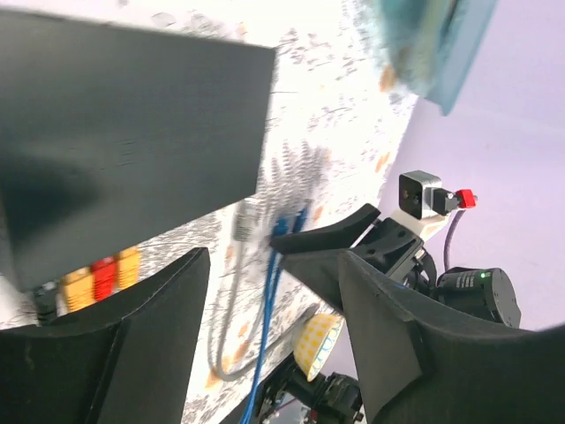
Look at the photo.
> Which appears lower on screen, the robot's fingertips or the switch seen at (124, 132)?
The robot's fingertips are lower in the photo.
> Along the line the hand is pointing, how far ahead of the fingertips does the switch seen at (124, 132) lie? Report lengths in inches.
The axial distance from the jaws to the switch seen at (124, 132) is 1.5 inches.
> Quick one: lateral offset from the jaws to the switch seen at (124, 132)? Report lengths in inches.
In the left-right direction, the switch seen at (124, 132) is displaced from the claw by 2.5 inches to the left.
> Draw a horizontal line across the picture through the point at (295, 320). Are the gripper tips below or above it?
The gripper tips appear above the point at (295, 320) in the picture.
